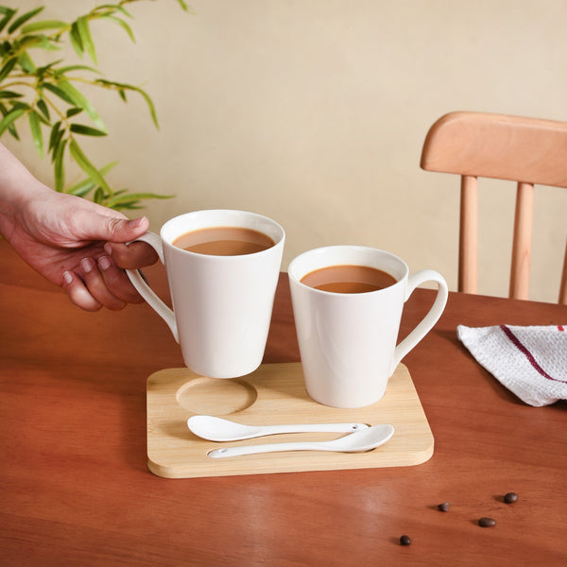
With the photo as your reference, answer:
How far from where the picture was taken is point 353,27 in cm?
194

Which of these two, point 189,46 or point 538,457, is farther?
point 189,46

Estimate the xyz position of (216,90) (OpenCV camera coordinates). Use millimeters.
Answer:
(-186, -539, 2080)

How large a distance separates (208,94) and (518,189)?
1.13 metres

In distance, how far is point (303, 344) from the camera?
0.77 metres

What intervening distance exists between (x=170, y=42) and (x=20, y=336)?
1.32 m

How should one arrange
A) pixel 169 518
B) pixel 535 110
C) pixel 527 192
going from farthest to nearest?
pixel 535 110
pixel 527 192
pixel 169 518

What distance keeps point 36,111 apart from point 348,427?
162 centimetres

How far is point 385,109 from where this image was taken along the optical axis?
6.57 feet

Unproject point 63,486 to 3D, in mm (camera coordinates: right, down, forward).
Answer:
(-204, 188, 693)

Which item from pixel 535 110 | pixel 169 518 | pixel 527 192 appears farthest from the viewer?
pixel 535 110

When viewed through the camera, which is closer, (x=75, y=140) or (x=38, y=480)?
(x=38, y=480)

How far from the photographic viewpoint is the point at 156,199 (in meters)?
2.25

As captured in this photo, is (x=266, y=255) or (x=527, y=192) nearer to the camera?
(x=266, y=255)

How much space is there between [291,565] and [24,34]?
1896mm

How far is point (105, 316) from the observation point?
1.02 meters

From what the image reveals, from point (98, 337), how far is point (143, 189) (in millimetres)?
1353

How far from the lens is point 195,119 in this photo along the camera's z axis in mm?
2127

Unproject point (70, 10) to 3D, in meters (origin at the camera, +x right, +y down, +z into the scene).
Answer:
(-0.60, -0.77, 2.10)

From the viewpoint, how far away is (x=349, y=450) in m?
0.72

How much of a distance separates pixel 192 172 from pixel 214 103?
217 mm

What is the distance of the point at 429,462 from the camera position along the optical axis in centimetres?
73

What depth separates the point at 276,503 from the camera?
674mm
